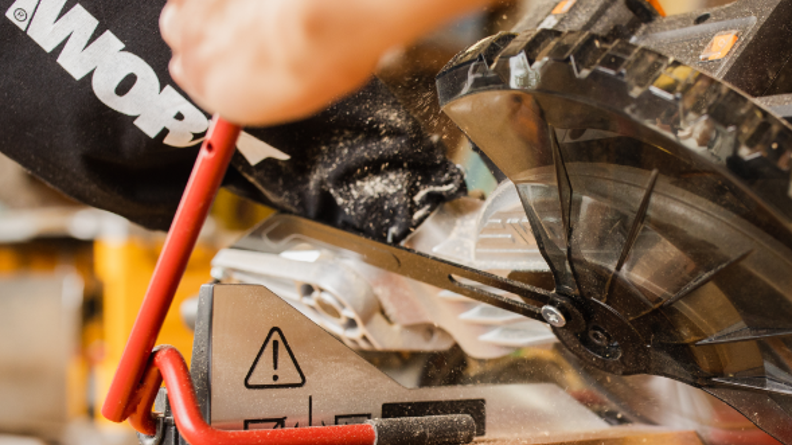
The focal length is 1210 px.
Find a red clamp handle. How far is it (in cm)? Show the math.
Position in the image: (171, 270)
Opposite edges: (114, 421), (227, 123)
Span in pixels = √((227 - 114)² + (421 - 123)²) = 319 px
True span ≈ 14.2 cm
Depth = focal length × true span / span in pixels = 1210 × 14.2 / 319 = 53.9 cm
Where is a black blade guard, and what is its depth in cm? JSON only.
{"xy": [703, 239], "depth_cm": 52.2}
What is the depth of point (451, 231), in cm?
72.2
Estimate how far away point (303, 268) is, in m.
0.716
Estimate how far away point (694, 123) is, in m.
0.468
